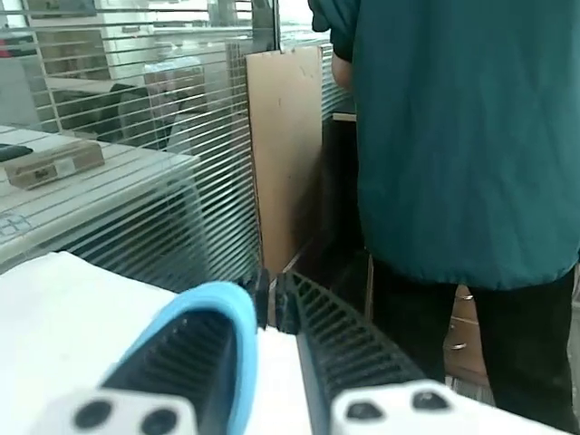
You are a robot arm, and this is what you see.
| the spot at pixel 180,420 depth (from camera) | 72 millimetres. |
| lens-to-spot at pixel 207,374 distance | 88 millimetres. |
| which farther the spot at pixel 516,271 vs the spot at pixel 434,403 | The spot at pixel 516,271. |
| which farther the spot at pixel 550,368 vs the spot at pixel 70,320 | The spot at pixel 550,368. |
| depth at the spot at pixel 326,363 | 91 millimetres. |
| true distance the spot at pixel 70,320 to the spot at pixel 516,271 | 613 millimetres. |
